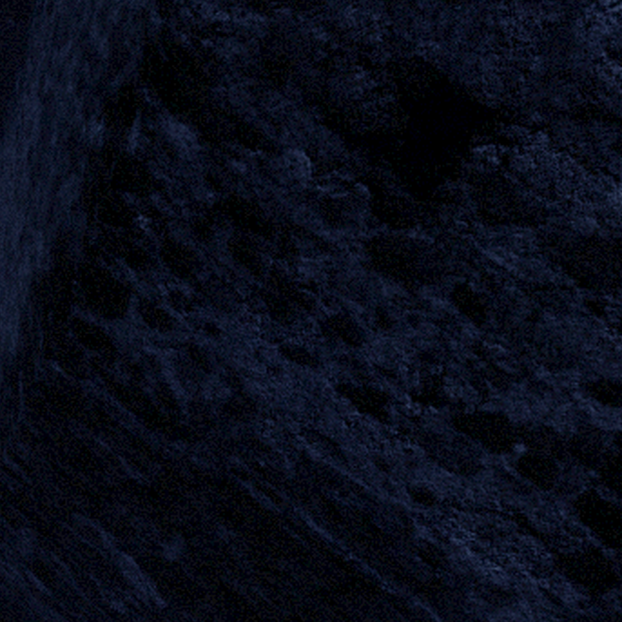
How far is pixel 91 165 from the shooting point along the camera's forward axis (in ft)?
7.64

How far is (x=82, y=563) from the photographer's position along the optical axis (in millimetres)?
2994

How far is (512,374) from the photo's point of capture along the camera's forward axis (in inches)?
74.2

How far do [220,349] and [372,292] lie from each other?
0.64 meters

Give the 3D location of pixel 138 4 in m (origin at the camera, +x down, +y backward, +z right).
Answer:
(-1.17, -2.11, -0.66)

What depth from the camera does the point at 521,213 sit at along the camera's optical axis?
1.71 m

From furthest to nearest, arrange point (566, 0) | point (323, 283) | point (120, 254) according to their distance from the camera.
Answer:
point (120, 254)
point (323, 283)
point (566, 0)

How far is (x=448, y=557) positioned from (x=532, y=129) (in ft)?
4.87

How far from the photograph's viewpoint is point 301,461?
227 centimetres

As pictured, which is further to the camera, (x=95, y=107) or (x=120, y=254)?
(x=95, y=107)

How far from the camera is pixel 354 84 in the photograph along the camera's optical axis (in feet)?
5.61

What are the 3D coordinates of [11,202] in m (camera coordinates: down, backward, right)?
(-0.75, -3.69, -2.05)

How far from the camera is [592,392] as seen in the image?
6.01 feet

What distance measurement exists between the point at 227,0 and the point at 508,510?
1.87m

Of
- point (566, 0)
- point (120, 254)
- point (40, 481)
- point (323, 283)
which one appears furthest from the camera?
point (40, 481)

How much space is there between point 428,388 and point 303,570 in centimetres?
104

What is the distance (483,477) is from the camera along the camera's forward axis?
2.04 metres

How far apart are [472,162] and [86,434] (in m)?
2.03

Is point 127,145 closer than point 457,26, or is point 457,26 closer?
point 457,26

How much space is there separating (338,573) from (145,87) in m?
2.01

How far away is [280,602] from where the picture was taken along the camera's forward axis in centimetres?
259

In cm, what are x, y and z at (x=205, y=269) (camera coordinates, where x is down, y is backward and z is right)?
(-15, -209, -40)

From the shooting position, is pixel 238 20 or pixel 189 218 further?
pixel 189 218
